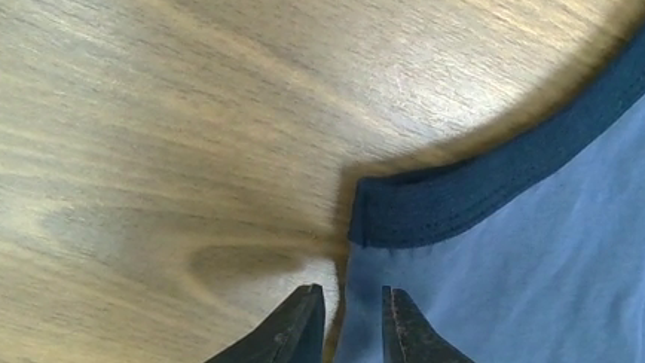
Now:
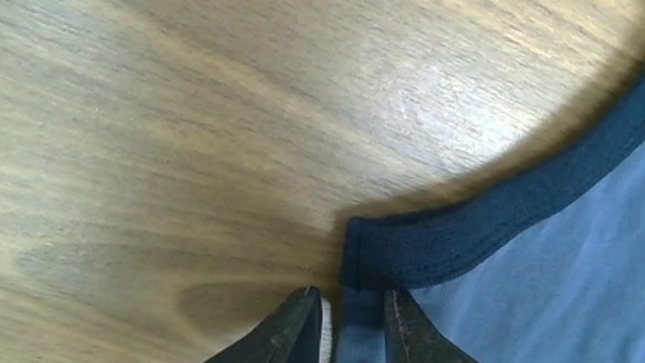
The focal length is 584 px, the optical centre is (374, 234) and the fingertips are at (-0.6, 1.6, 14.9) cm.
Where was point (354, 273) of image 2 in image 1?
[361, 230]
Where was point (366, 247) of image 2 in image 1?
[372, 205]
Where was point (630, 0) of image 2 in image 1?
out of view
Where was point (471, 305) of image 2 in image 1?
[470, 263]
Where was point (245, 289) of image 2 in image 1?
[252, 252]
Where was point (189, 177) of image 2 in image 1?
[199, 145]
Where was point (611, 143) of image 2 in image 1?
[601, 106]
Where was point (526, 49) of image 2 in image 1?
[514, 27]
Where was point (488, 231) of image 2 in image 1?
[487, 192]
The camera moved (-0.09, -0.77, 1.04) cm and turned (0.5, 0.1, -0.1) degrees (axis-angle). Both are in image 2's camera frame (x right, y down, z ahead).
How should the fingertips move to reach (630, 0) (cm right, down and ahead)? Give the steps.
In image 1: out of view, so can't triangulate
Estimated depth ≈ 14.5 cm
Right of the camera ≈ 6.5 cm
Down from the camera ≈ -5.9 cm
Offset = (right, down, depth) - fingertips = (6.5, -5.9, 14.5) - (-0.6, 1.6, 14.9) = (7.1, -7.5, -0.4) cm
Would closing now pinch that exact spot? no
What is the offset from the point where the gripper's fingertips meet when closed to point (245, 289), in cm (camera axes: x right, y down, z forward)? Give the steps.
In image 1: (252, 252)
Lens distortion: small
Without the rotation = (252, 252) rotated by (-0.5, -0.1, 0.1) degrees = (251, 257)
Disparity in y = 257 - 289 = -32 px
Pixels from centre = 257 - 234 = 23 px
Depth = (focal length · move down - pixels from centre · move ahead) / disparity = (584 · (-0.77) - 23 · 1.04) / (-32) = (-449.68 - 23.92) / (-32) = -473.6 / (-32) = 14.8 cm
Right of the camera = (x - centre x) · depth / focal length = (245 - 374) · 14.8 / 584 = -3.3 cm
Down from the camera = (y - centre y) · depth / focal length = (289 - 234) · 14.8 / 584 = 1.4 cm
Offset = (right, down, depth) - fingertips = (-3.3, 1.4, 14.8) - (-0.6, 1.6, 14.9) = (-2.7, -0.2, -0.1) cm
Would closing now pinch that exact spot? maybe
